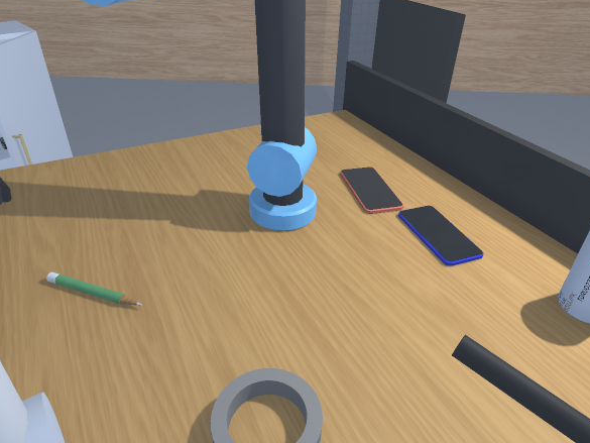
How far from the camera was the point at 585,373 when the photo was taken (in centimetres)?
49.4

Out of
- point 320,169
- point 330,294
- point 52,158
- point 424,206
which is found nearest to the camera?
point 330,294

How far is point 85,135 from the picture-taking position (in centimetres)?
260.2

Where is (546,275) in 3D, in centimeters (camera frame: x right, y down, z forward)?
(36.2, 7.8, 62.8)

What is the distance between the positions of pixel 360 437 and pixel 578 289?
1.097 feet

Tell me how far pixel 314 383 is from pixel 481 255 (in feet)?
1.097

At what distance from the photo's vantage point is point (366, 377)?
485 millimetres

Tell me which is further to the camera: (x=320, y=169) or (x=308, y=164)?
(x=320, y=169)

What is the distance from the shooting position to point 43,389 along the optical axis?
46.9 cm

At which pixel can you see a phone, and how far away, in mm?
(441, 235), 689 mm

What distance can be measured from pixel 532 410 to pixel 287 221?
1.388 ft

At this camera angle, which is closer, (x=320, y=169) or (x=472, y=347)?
(x=472, y=347)

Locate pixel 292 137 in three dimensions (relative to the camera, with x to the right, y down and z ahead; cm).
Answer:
(-0.3, -12.1, 63.7)

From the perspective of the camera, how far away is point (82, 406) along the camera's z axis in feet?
1.488

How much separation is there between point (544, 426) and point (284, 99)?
484 mm

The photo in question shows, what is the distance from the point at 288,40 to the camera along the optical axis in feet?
1.837

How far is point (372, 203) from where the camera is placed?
761mm

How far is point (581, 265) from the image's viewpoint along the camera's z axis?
534 mm
